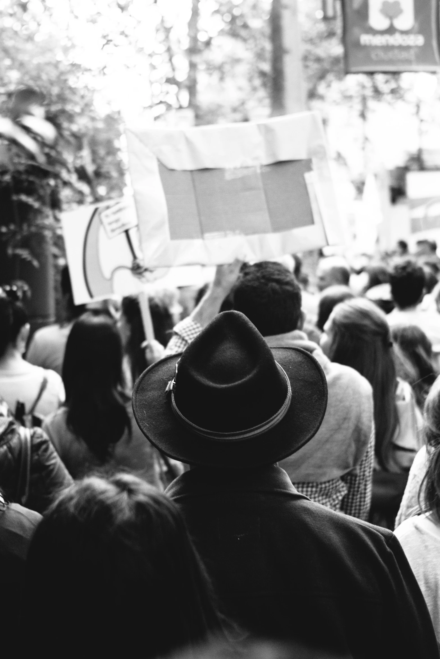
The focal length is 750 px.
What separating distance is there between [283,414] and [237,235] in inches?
85.9

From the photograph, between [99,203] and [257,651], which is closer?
[257,651]

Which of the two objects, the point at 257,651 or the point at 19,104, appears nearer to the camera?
the point at 257,651

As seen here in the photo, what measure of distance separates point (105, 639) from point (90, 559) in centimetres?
12

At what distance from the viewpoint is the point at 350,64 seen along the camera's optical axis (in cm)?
727

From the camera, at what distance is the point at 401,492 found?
342 cm

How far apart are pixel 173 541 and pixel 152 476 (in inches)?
87.2

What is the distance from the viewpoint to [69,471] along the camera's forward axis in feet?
10.9

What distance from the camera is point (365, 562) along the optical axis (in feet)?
5.37

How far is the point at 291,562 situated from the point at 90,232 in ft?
11.1

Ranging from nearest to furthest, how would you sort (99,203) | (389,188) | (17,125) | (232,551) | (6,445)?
(232,551) < (6,445) < (99,203) < (17,125) < (389,188)

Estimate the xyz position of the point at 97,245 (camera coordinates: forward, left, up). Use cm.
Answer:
(463, 75, 52)

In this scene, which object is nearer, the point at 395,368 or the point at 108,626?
the point at 108,626

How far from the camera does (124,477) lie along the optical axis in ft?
4.42

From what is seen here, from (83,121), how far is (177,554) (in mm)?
6582

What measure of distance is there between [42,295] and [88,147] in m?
1.58

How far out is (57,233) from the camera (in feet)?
22.8

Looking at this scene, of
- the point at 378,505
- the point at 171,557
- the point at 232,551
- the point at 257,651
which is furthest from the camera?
the point at 378,505

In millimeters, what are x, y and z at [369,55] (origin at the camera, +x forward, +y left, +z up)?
(7297, -1447, 2658)

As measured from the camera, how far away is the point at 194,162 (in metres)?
3.76

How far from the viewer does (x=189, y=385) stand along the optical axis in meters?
1.73

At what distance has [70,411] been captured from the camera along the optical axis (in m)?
3.32

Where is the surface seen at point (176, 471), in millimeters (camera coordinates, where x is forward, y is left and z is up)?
(3830, 221, -723)
